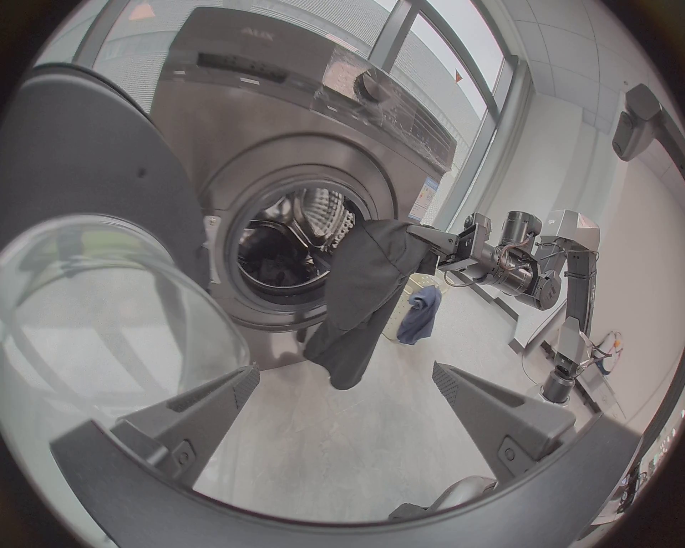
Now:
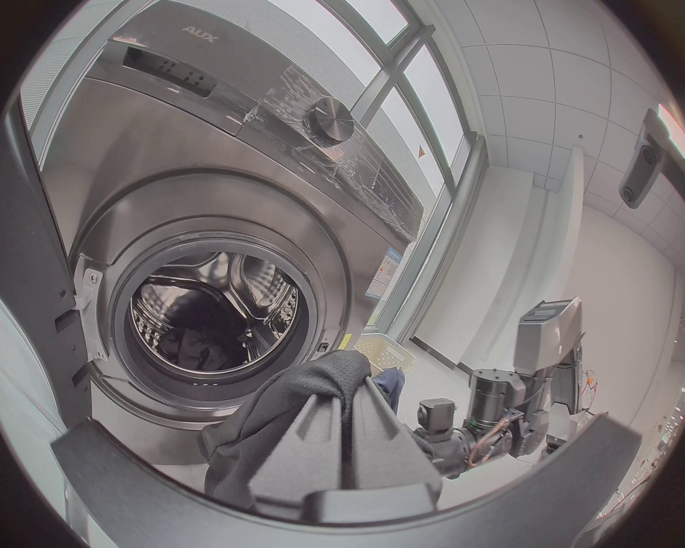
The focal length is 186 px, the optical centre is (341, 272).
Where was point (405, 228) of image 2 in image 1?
[440, 160]
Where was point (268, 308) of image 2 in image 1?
[324, 237]
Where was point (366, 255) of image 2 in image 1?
[408, 184]
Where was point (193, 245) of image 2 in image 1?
[289, 187]
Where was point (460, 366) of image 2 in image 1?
[498, 303]
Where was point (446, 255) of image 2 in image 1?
[489, 186]
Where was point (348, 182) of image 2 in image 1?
[391, 129]
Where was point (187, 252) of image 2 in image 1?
[284, 192]
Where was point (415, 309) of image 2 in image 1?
hidden
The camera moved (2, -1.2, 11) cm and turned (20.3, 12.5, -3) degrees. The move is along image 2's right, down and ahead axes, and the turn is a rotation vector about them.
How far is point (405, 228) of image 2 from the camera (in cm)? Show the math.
Match in image 1: (440, 160)
Lens distortion: too large to triangulate
Depth by eye ≈ 34.5 cm
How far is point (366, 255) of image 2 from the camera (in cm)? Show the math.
Match in image 1: (408, 184)
Lens distortion: too large to triangulate
Depth by eye ≈ 32.3 cm
